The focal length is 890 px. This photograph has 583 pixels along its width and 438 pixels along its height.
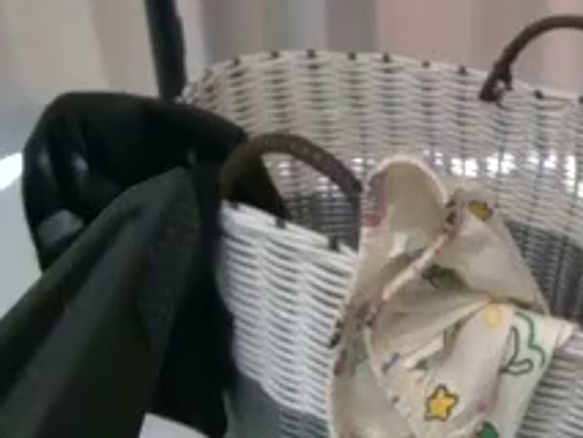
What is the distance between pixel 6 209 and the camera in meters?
1.386

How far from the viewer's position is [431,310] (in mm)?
478

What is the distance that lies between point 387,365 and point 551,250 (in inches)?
14.57

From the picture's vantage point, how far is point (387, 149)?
84.4 cm

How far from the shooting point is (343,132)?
2.810 feet

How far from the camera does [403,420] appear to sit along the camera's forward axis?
1.633 ft

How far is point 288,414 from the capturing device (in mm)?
622

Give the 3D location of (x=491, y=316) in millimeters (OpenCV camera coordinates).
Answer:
(110, 53, 474)

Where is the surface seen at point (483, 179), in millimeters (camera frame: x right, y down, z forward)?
(179, -37, 806)

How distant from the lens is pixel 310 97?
2.784 ft

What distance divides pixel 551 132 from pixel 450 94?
0.330ft

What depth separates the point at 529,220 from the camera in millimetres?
801

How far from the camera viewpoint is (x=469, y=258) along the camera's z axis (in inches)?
17.84

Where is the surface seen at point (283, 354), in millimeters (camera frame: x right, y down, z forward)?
(-3, 89, 596)
